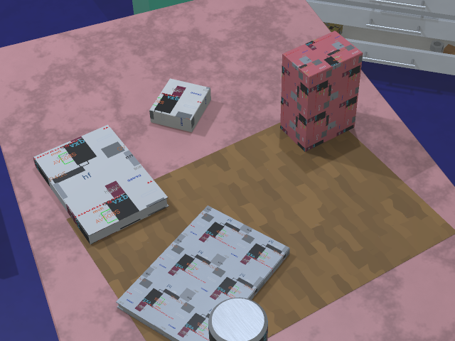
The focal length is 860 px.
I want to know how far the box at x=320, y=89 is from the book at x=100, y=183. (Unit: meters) around 0.34 m
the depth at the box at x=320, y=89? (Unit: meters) around 1.22 m
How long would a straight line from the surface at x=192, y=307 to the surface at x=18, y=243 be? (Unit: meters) around 1.41 m
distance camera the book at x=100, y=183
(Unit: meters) around 1.23 m
